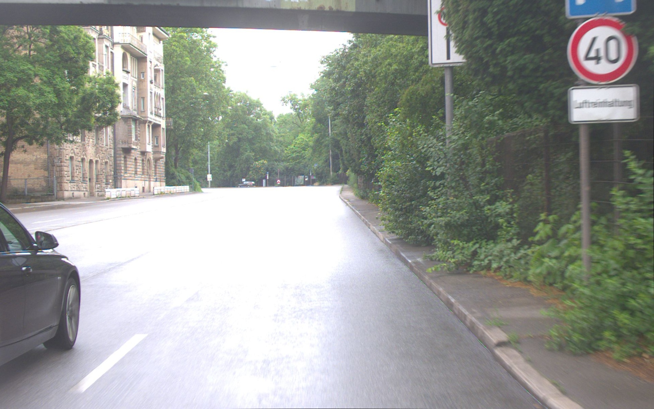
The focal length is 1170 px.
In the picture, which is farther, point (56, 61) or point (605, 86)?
point (56, 61)

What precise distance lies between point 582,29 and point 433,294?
4.56 metres

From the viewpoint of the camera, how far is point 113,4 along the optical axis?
21.2 metres

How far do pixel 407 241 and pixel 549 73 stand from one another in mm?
14170

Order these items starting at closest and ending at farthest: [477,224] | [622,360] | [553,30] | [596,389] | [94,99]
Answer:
1. [596,389]
2. [622,360]
3. [553,30]
4. [477,224]
5. [94,99]

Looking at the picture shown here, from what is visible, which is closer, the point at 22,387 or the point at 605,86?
the point at 22,387

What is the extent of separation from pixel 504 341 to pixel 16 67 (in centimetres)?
6001

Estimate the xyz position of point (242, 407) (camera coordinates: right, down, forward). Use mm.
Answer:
(-565, 1410, 8020)

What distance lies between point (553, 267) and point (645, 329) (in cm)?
255

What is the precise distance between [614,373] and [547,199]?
19.0 feet

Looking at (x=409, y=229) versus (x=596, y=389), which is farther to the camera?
(x=409, y=229)

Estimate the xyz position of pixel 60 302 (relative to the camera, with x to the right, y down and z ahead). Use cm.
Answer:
(-217, 84, 959)

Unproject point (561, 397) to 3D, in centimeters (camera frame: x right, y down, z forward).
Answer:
(163, 135, 804)

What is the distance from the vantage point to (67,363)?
9.79m

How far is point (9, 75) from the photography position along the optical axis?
6601cm

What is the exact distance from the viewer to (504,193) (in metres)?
17.5

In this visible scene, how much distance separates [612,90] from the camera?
1035cm

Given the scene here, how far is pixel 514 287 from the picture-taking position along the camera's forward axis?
1465 cm

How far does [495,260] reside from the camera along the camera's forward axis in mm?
16066

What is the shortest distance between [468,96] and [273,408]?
1349cm

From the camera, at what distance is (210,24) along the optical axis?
2332cm

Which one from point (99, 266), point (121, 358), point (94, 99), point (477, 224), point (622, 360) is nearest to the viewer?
point (622, 360)

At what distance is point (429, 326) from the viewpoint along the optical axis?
12398mm
